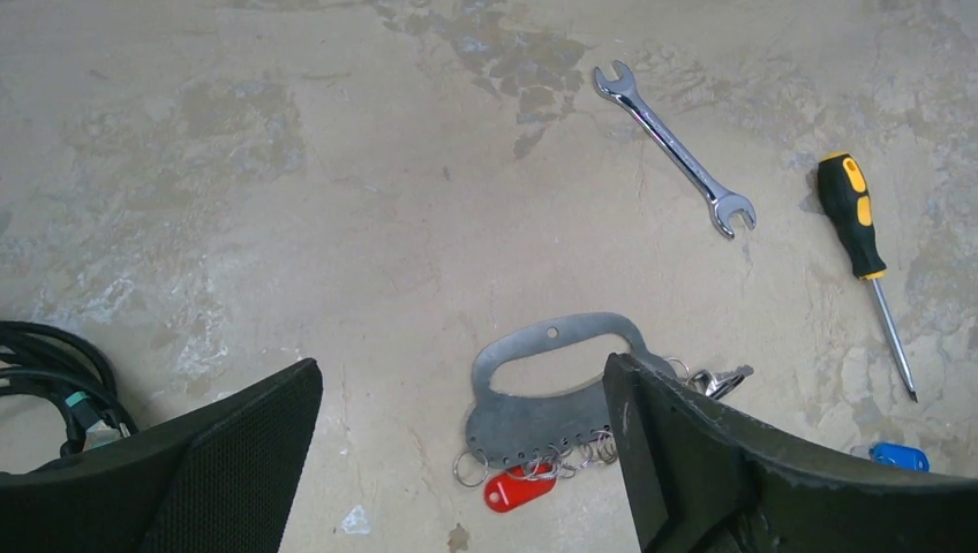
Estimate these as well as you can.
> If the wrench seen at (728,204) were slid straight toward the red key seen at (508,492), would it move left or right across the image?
left
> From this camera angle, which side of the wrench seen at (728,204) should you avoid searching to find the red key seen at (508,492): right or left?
right
